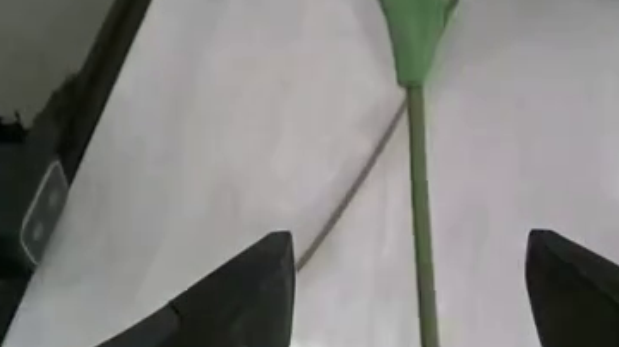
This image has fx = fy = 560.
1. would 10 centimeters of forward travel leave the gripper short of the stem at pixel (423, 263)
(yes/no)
yes
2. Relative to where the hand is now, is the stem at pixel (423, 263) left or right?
right
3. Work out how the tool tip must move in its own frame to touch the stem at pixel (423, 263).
right by 3.0 centimeters; down by 12.9 centimeters; forward by 21.5 centimeters
